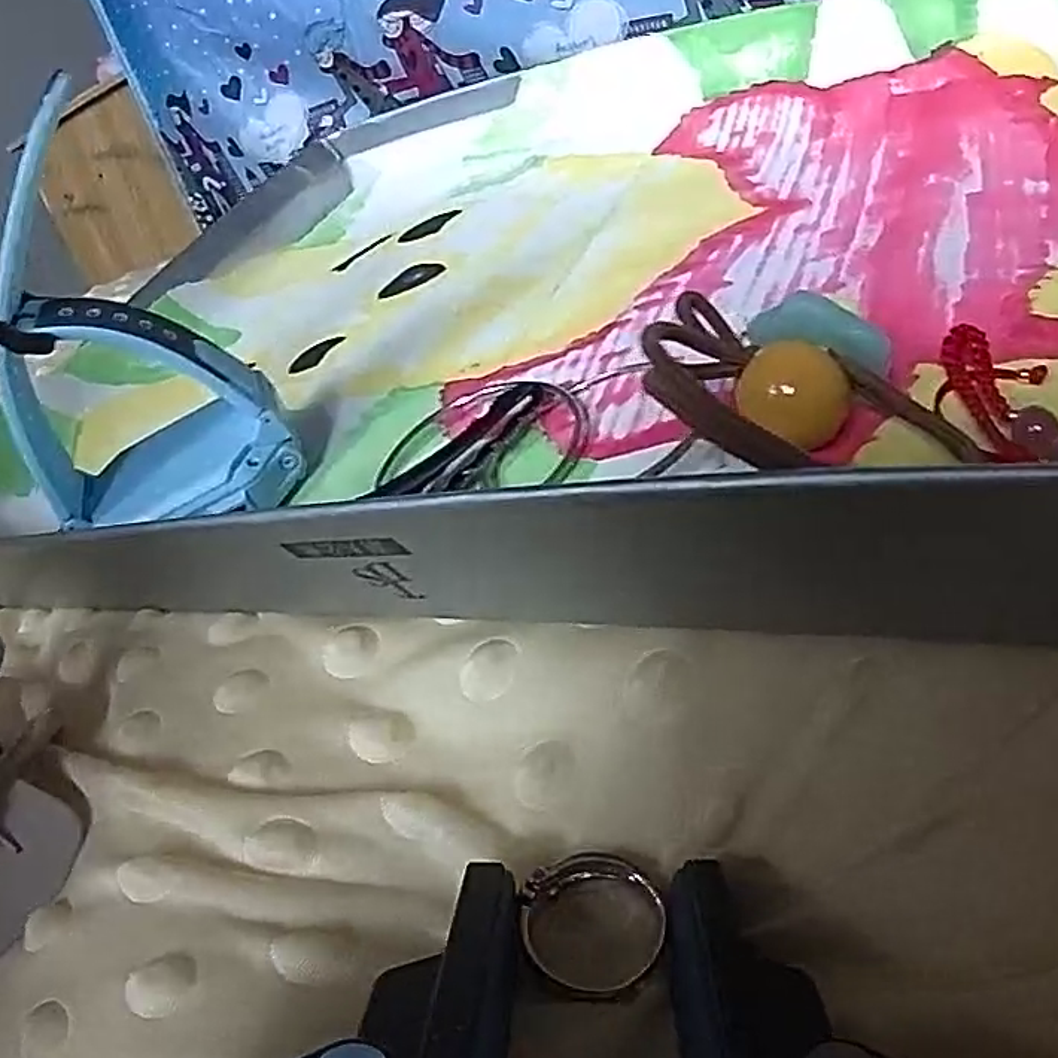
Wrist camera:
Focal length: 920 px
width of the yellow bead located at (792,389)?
1.8 cm
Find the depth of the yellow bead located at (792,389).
13.7 cm
